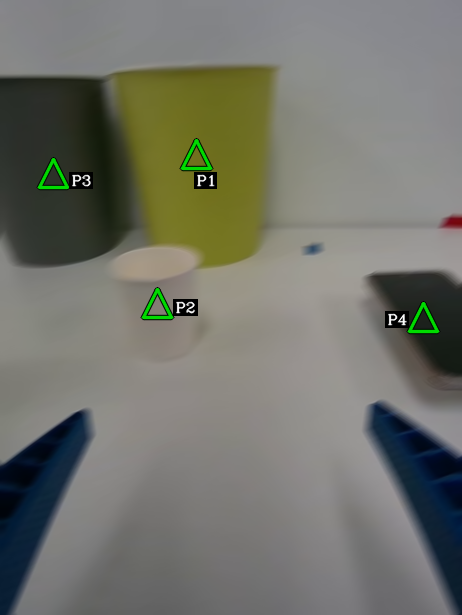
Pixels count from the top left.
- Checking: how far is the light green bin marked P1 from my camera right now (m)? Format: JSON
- {"answer_m": 0.426}
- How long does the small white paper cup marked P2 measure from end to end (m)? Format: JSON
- {"answer_m": 0.099}
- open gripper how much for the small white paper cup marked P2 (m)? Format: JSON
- {"answer_m": 0.060}
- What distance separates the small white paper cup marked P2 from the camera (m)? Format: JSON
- {"answer_m": 0.287}
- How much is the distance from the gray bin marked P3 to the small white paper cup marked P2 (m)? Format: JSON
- {"answer_m": 0.291}
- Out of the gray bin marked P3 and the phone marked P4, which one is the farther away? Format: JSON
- {"answer": "gray bin"}
